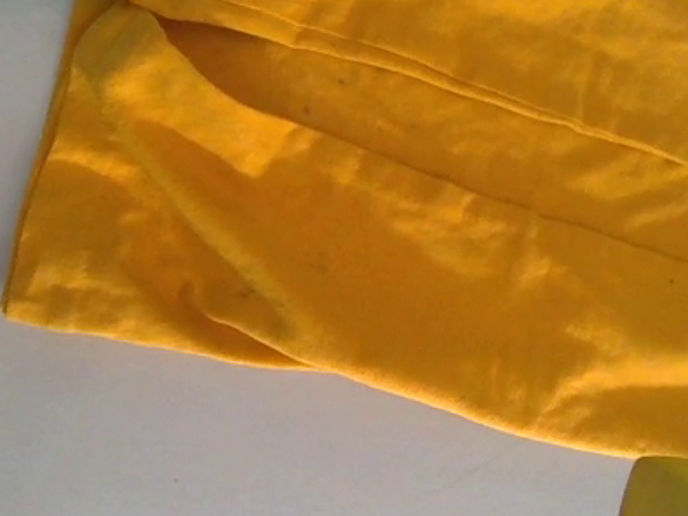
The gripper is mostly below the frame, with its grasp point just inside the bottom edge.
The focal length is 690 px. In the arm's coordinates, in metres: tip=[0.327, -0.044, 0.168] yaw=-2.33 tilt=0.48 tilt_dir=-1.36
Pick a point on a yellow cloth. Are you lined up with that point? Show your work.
Yellow cloth: pixel (436, 115)
Where the gripper would land: (162, 324)
Offset right in the picture ~ 0.104 m
Offset up in the picture ~ 0.071 m
Picture right, in the arm's axes = (cos(yaw), sin(yaw)) = (cos(-2.33), sin(-2.33)) = (-0.688, -0.725)
Picture up, in the arm's axes = (-sin(yaw), cos(yaw)) = (0.725, -0.688)
Move = offset right * picture right + offset up * picture up = 0.104 * (-0.688, -0.725) + 0.071 * (0.725, -0.688) = (-0.020, -0.124) m
Target = tip + move = (0.327, -0.044) + (-0.020, -0.124) = (0.307, -0.168) m
Distance to move = sqrt((-0.020)**2 + (-0.124)**2) = 0.126 m
Lined up (within 0.02 m)? 0.126 >= 0.02, so no
